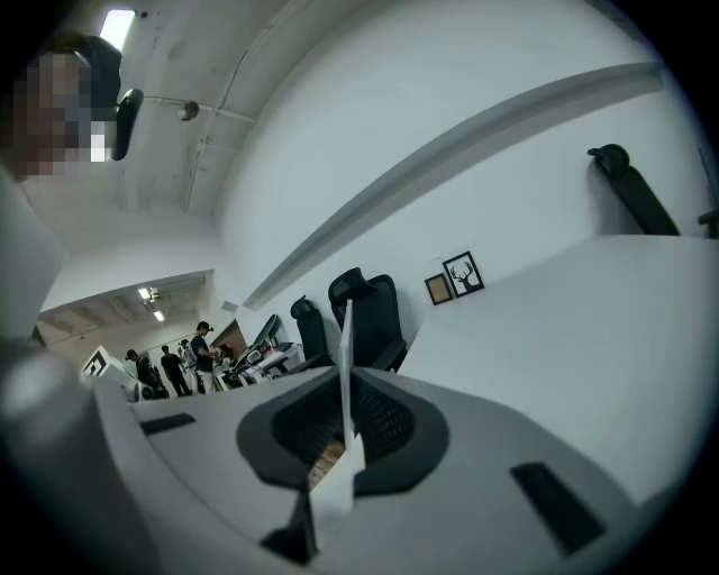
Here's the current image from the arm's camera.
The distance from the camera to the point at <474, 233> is 71.5 cm.
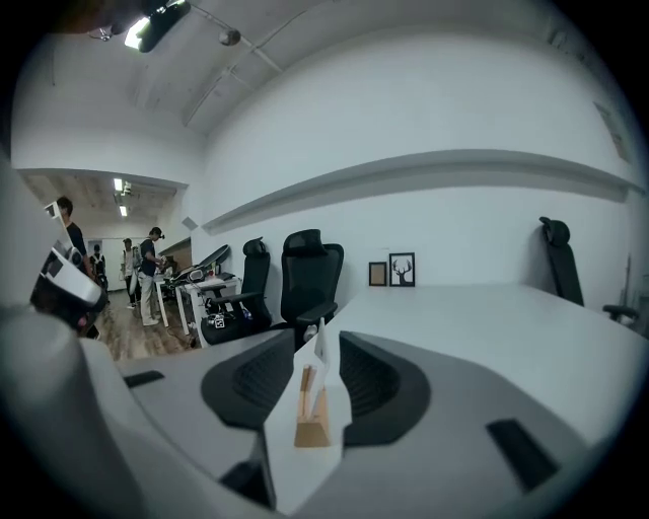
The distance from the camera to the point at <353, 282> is 100.4 cm.
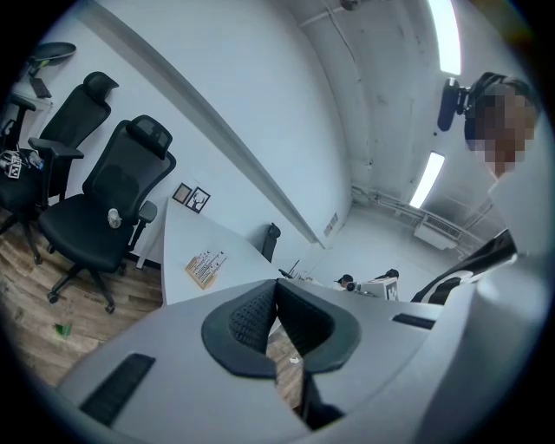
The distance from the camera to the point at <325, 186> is 208.4 cm.
